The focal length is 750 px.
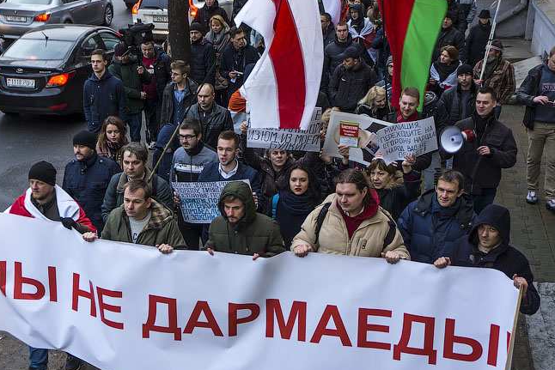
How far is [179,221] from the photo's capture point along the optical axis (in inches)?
263

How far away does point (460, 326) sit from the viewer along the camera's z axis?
15.7 feet

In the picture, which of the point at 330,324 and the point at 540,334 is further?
the point at 540,334

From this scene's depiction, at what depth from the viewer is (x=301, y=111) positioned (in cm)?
695

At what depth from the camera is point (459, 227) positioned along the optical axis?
5299mm

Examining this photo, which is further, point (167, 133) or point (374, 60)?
point (374, 60)

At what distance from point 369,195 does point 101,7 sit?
17.4m

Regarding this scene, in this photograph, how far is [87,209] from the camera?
21.8ft

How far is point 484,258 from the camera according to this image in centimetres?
487

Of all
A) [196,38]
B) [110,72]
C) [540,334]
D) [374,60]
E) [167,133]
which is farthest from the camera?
[374,60]

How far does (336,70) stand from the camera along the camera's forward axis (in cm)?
970

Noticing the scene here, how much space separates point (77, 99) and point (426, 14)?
298 inches

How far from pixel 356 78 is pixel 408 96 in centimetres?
239

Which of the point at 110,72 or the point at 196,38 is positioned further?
the point at 196,38

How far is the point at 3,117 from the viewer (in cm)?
1382

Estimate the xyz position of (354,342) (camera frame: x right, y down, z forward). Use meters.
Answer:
(0.51, 1.05, 4.97)

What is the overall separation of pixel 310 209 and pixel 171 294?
1482mm

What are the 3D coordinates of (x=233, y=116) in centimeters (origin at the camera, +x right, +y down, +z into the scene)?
(-49, -76, 835)

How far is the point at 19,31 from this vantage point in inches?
722

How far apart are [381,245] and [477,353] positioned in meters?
0.93

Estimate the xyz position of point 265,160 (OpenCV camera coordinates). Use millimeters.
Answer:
(-111, -211, 6666)

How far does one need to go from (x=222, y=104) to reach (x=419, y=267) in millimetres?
7125

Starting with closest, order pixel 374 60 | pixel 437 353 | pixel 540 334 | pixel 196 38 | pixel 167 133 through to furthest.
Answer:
pixel 437 353 < pixel 540 334 < pixel 167 133 < pixel 196 38 < pixel 374 60
